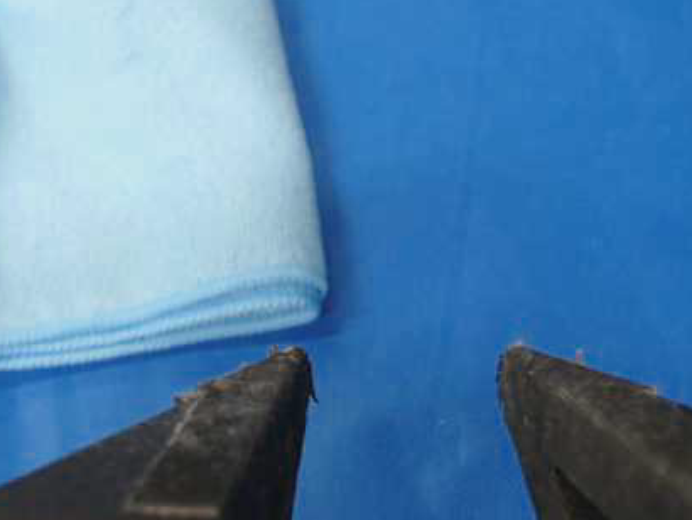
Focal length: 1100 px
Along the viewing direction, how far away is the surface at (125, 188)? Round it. around 35 centimeters
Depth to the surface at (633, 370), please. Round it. around 33 centimeters
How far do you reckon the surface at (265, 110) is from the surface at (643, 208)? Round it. around 13 centimeters
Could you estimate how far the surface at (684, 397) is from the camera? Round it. around 32 centimeters
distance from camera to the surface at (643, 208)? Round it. around 36 centimeters
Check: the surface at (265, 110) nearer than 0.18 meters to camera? no
